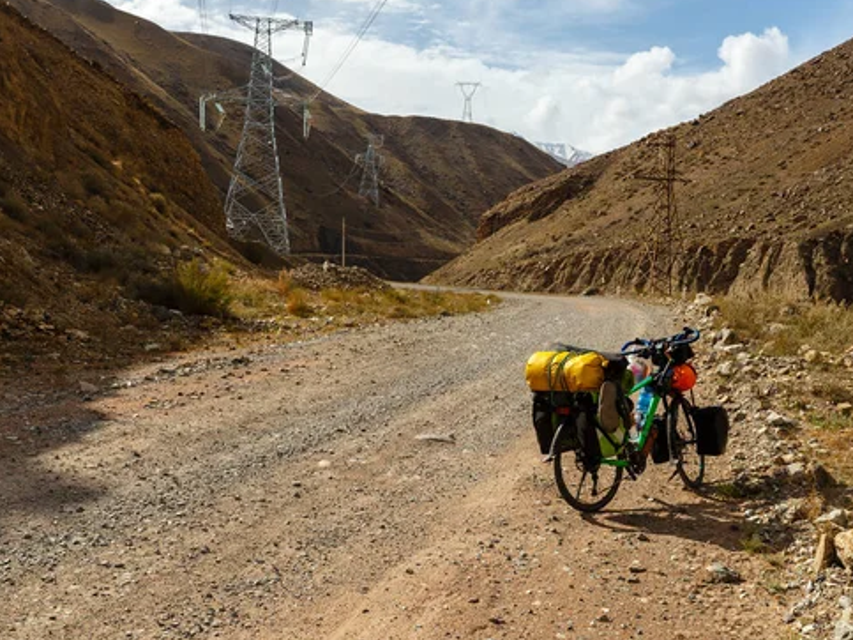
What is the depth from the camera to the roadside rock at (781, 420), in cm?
789.1
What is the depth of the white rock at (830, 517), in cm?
519.9
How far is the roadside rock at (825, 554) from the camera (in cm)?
461.7
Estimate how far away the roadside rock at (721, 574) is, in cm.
473.0
